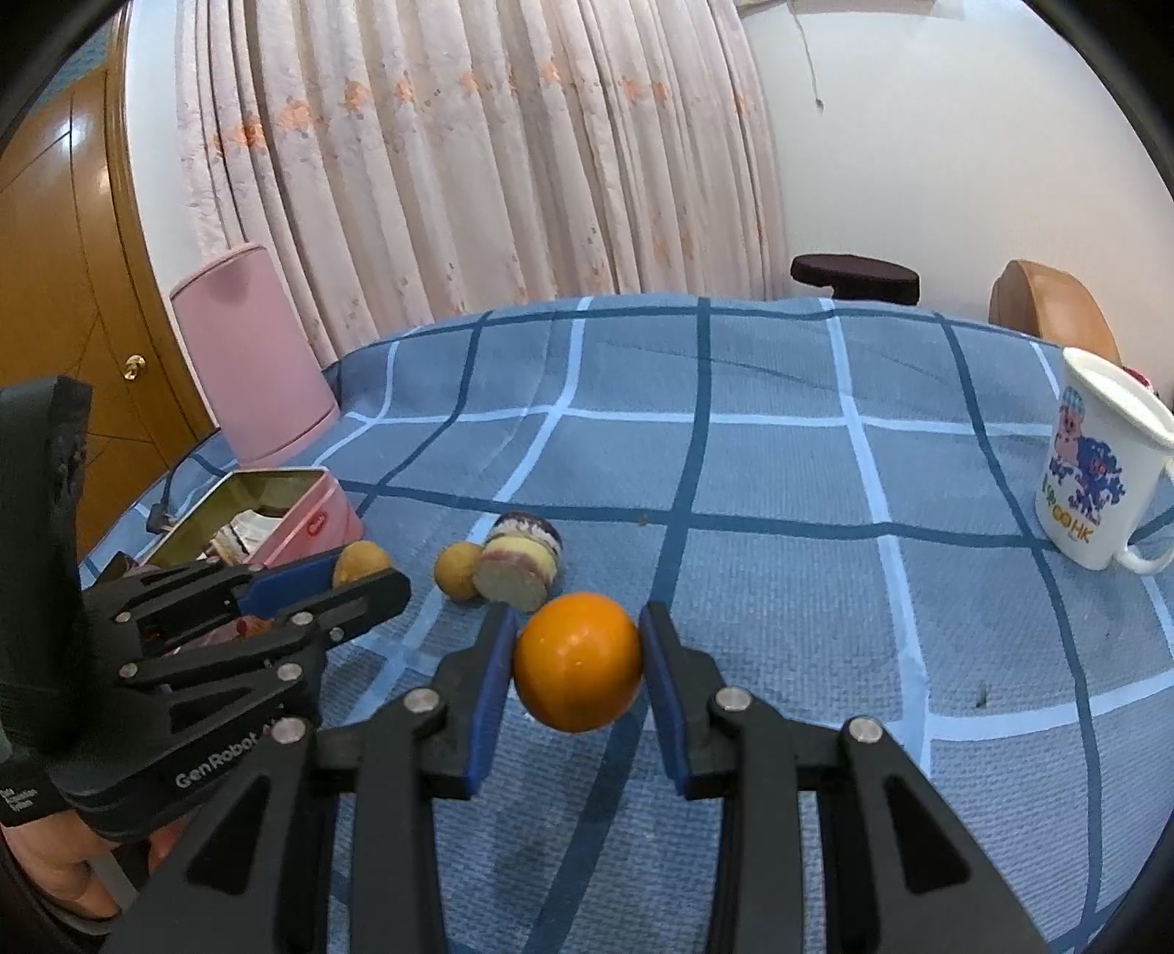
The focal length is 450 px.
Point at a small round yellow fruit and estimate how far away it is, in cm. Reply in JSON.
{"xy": [454, 568], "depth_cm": 19.6}
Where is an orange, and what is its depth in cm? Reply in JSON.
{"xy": [577, 654], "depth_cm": 10.5}
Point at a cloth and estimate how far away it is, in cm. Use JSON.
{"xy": [821, 478], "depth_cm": 22.1}
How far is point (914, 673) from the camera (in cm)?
12.3
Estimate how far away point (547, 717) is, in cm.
10.6
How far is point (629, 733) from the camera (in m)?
0.141
